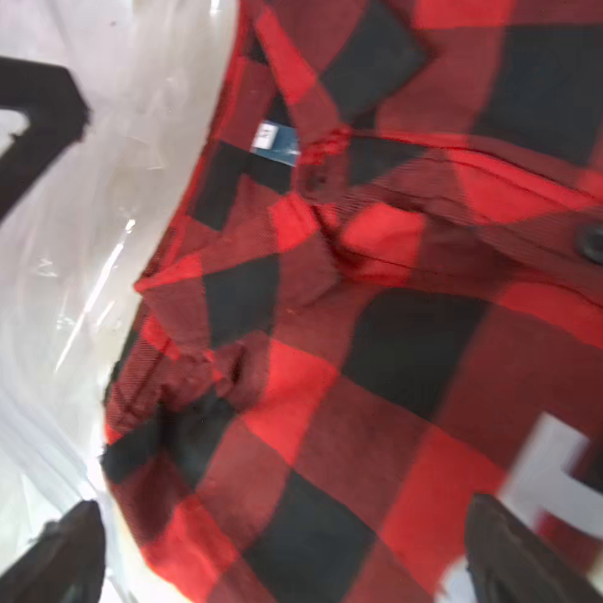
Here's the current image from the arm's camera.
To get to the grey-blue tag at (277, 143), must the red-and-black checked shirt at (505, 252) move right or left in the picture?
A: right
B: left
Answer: B
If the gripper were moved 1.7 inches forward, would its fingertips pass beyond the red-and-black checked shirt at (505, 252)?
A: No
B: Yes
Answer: A
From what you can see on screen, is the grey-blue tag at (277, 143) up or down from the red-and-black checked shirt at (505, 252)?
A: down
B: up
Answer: B
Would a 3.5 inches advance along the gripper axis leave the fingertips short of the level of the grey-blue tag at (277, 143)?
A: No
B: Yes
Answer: B
